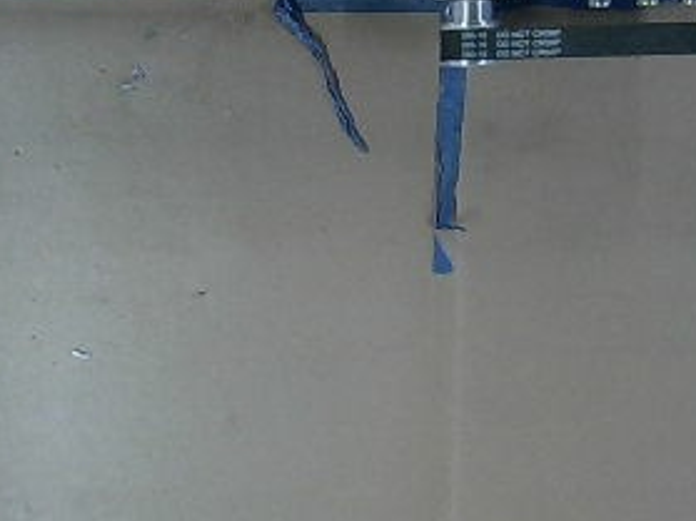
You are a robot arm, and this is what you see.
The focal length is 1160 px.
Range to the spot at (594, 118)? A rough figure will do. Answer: 44 centimetres
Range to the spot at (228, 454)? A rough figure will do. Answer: 46 centimetres
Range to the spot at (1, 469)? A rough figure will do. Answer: 46 centimetres
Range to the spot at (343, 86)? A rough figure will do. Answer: 43 centimetres
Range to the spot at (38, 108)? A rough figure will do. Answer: 44 centimetres
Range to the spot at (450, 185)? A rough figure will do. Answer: 44 centimetres
